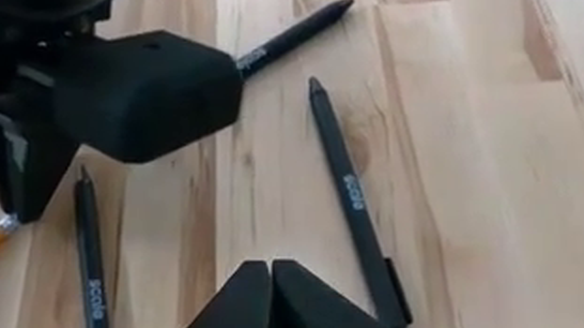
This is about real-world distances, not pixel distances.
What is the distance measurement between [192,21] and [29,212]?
5.96 inches

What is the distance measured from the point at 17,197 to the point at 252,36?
0.518 ft

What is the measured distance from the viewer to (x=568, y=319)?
0.831 ft

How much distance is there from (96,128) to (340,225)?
5.16 inches

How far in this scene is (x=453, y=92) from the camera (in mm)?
319

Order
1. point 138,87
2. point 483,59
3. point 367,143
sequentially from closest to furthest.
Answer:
point 138,87 < point 367,143 < point 483,59

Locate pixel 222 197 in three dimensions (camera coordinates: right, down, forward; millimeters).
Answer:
(-33, 16, 285)

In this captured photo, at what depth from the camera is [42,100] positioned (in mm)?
204

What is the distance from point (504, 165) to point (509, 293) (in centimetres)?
6.3

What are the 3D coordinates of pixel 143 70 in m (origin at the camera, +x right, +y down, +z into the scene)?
(-0.047, -0.029, 0.187)

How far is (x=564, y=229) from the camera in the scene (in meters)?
0.28

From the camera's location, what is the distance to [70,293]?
258 mm

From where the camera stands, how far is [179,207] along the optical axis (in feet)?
0.93

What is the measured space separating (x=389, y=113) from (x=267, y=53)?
2.81 inches

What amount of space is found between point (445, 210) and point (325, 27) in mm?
126

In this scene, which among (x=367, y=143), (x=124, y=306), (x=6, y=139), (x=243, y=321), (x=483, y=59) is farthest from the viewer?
(x=483, y=59)

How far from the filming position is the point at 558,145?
0.986ft

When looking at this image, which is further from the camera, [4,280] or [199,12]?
[199,12]

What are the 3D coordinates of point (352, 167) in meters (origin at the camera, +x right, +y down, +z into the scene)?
(0.027, 0.002, 0.285)

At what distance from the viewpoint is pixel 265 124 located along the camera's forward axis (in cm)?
30.8

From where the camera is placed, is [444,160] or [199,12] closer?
[444,160]

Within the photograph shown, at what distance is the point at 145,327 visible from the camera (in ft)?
0.82
